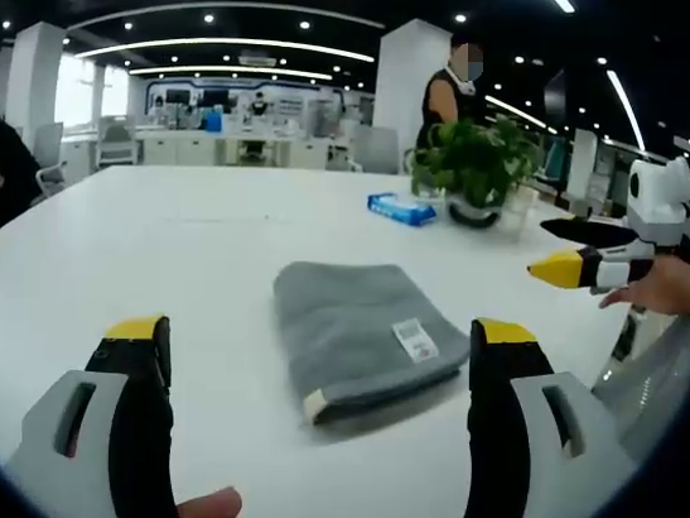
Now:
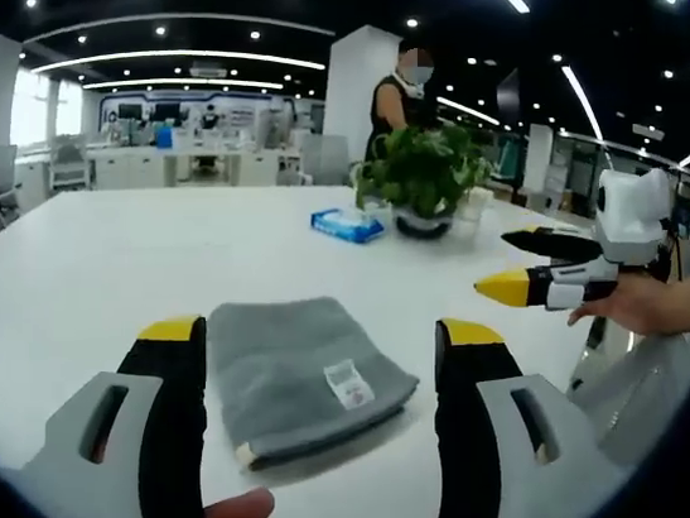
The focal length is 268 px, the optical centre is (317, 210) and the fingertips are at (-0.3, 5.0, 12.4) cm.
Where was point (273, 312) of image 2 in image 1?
[344, 272]
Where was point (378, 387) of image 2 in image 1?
[442, 345]
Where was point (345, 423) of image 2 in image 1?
[414, 374]
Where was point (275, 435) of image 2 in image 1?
[348, 383]
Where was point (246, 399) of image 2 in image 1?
[317, 350]
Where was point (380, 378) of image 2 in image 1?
[443, 338]
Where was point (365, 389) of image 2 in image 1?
[430, 345]
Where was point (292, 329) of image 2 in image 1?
[361, 288]
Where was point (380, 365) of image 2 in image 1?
[443, 327]
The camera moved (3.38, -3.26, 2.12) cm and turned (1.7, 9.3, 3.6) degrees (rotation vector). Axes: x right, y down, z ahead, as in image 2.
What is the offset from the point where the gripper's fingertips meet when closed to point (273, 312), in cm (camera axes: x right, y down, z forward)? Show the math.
Same point in image 1: (344, 272)
Lens distortion: too large to triangulate
Estimated depth ≈ 27.5 cm
Right of the camera ≈ -4.8 cm
Down from the camera ≈ 11.2 cm
Offset = (right, down, depth) - fingertips = (-4.8, 11.2, 27.5) - (-0.3, 5.0, 12.4) = (-4.5, 6.2, 15.1) cm
Is that point where the fingertips would close? no
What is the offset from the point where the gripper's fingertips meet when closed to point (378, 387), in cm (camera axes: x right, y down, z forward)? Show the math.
Same point in image 1: (442, 345)
Lens distortion: too large to triangulate
Estimated depth ≈ 19.4 cm
Right of the camera ≈ 5.4 cm
Down from the camera ≈ 15.6 cm
Offset = (right, down, depth) - fingertips = (5.4, 15.6, 19.4) - (-0.3, 5.0, 12.4) = (5.7, 10.6, 7.0) cm
Is that point where the fingertips would close? no
